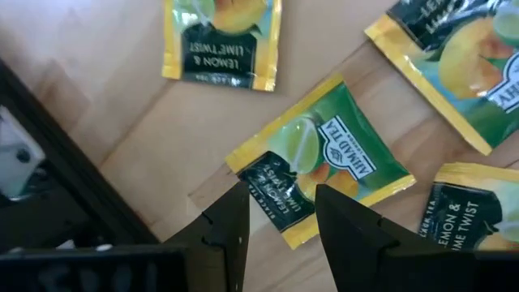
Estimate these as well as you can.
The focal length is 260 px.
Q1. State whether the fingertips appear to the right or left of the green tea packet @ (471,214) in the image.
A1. left

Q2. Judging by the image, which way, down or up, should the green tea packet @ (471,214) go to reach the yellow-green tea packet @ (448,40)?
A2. up

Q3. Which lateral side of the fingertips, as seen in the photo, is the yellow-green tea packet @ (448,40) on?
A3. right

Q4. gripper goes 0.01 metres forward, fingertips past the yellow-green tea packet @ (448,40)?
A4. No.

